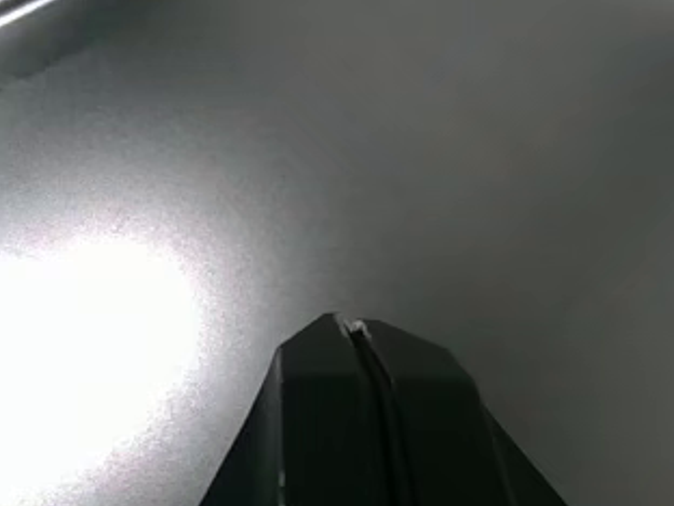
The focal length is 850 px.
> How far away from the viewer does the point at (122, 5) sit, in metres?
It's roughly 0.13 m from the lens.
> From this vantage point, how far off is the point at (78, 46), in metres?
That's 0.13 m.
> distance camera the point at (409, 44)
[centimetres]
About 13 cm from the camera.
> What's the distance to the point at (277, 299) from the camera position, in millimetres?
109 mm from the camera.
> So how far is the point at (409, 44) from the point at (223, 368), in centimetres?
6 cm or so.
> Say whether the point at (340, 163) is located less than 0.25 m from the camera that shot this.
yep
